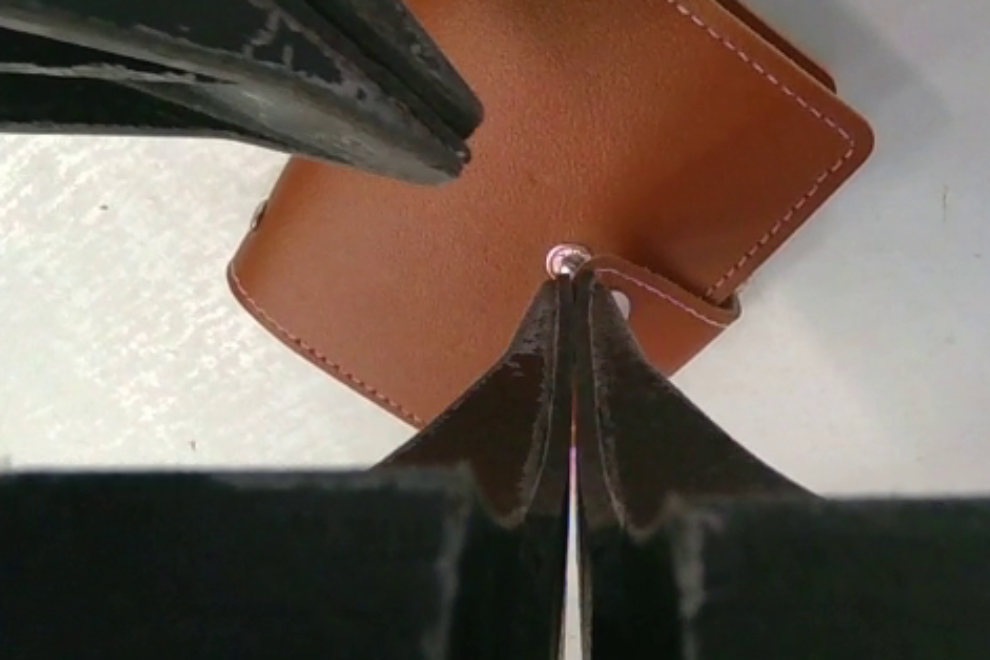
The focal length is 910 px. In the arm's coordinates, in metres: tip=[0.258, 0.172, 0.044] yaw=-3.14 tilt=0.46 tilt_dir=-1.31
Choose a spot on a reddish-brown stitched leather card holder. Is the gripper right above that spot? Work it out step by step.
Reddish-brown stitched leather card holder: at (671, 137)
Where the gripper would land: (582, 262)
Offset right in the image ≈ 0.014 m
Offset up in the image ≈ 0.025 m
Image right, in the arm's axes = (cos(yaw), sin(yaw)) = (cos(-3.14), sin(-3.14)) = (-1.000, -0.002)
Image up, in the arm's axes = (-sin(yaw), cos(yaw)) = (0.002, -1.000)
Move = offset right × image right + offset up × image up = 0.014 × (-1.000, -0.002) + 0.025 × (0.002, -1.000) = (-0.014, -0.025) m
New position = tip + move = (0.258, 0.172) + (-0.014, -0.025) = (0.244, 0.147) m
Length of the move = √((-0.014)² + (-0.025)²) = 0.029 m
Lined up (within 0.02 m)? 0.029 ≥ 0.02, so no
